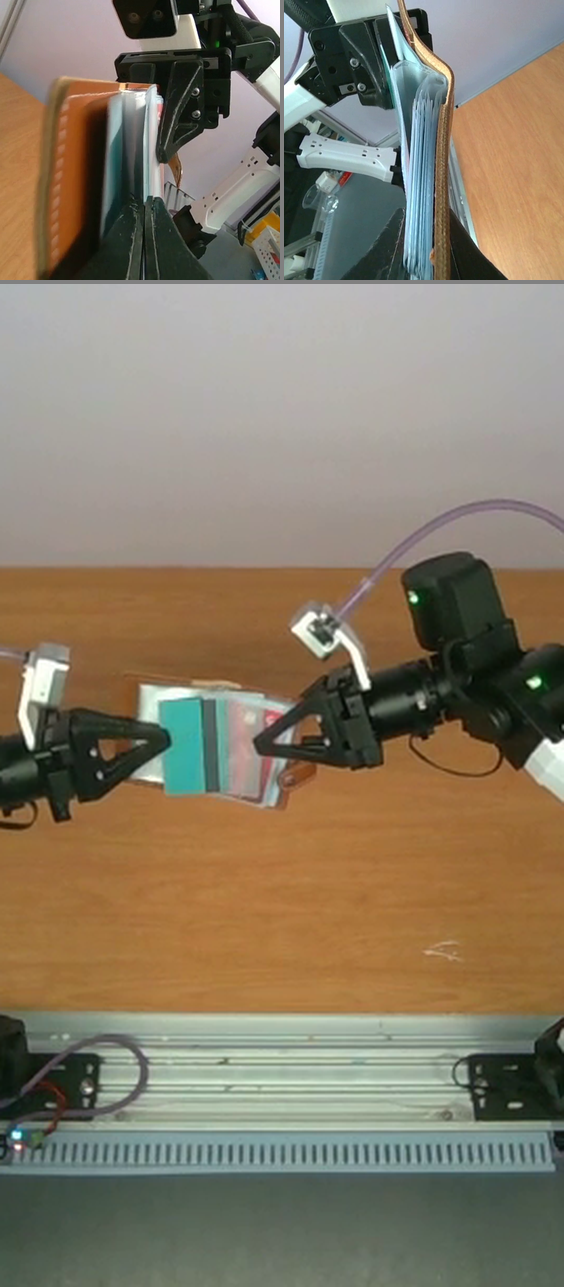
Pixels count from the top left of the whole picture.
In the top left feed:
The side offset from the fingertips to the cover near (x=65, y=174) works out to 2.2 cm to the left.
